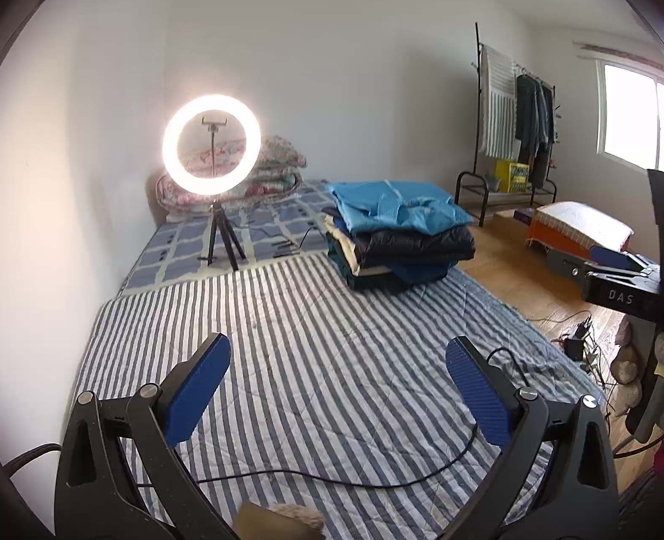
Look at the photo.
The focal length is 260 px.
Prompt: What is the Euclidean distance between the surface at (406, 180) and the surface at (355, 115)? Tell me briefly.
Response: Around 0.71m.

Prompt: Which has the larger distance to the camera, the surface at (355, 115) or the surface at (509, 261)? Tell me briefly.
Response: the surface at (355, 115)

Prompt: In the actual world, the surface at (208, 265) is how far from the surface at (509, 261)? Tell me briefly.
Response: It comes to 1.64m.

